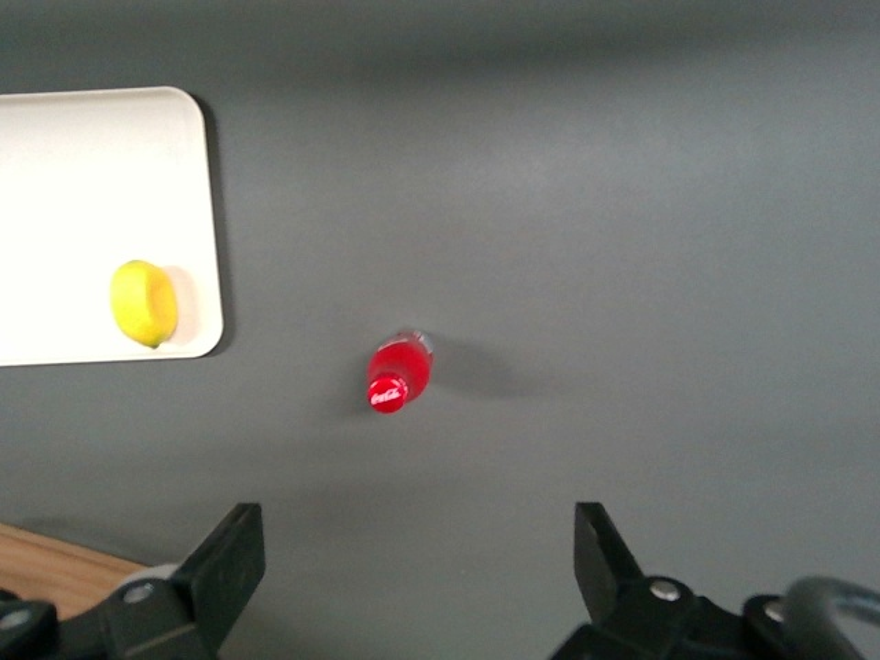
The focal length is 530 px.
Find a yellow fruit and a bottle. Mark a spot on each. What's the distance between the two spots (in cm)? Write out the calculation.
Yellow fruit: at (142, 289), depth ~ 49.0 cm
Bottle: at (399, 370), depth ~ 41.6 cm
Difference in the image plane ~ 25.6 cm
Depth difference = 49.0 - 41.6 = 7.4 cm
Total distance = sqrt(difference in the image plane**2 + depth difference**2) = sqrt(25.6**2 + 7.4**2) = 26.6 cm
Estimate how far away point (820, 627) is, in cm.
8.5
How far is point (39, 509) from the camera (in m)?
0.567
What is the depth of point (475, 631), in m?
0.584
